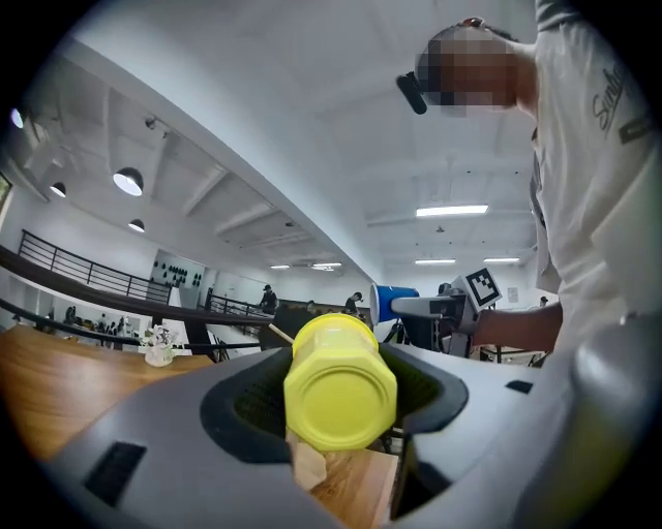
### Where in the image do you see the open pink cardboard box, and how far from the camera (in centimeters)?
I don't see any open pink cardboard box in this image.

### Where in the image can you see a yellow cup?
<338, 380>

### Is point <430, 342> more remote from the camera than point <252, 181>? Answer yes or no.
No

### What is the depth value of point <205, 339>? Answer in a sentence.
That's 379cm.

